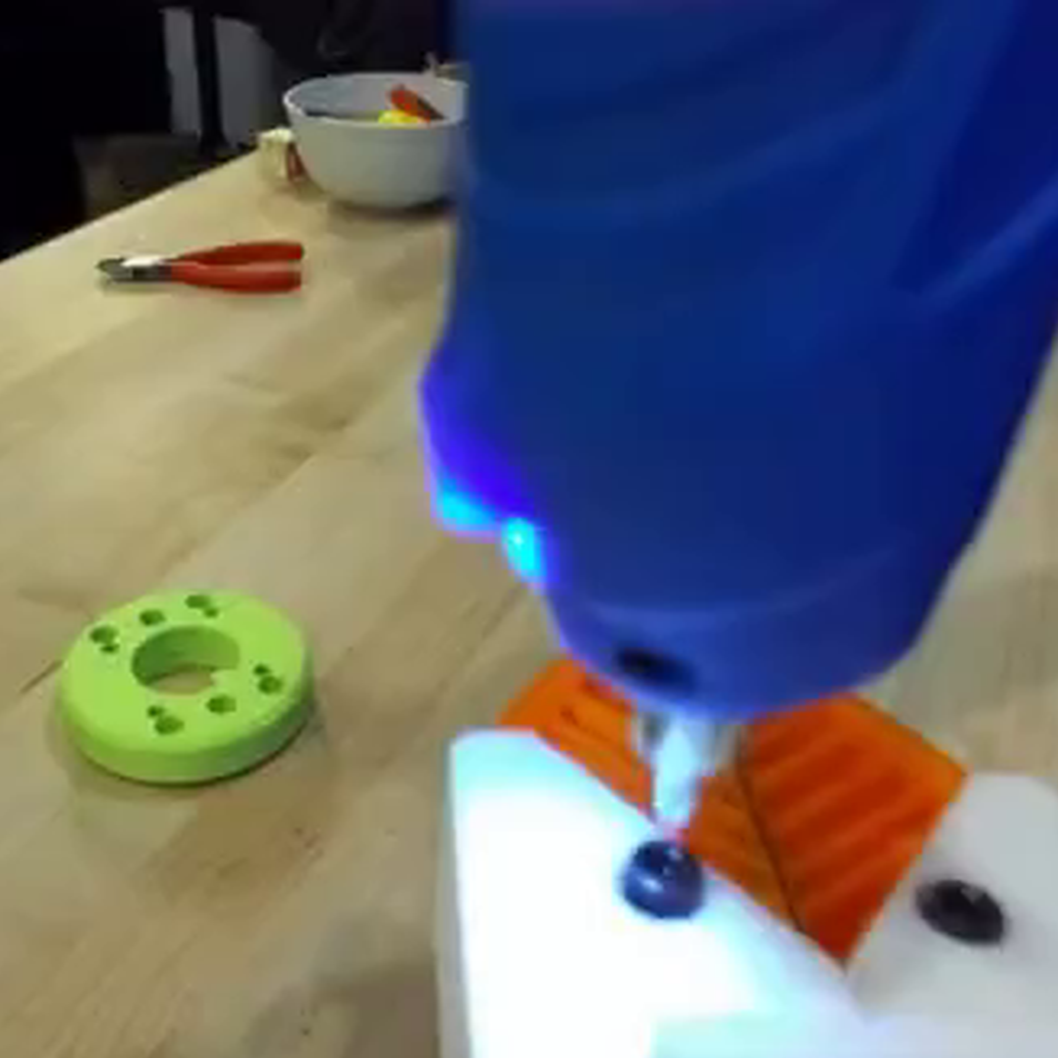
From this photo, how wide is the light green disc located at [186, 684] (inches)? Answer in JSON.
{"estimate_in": 3.5}

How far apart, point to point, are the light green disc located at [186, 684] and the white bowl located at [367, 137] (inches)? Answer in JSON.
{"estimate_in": 20.3}

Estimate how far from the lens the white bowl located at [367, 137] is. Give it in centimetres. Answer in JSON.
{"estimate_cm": 80.9}

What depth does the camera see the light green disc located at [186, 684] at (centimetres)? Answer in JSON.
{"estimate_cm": 43.4}

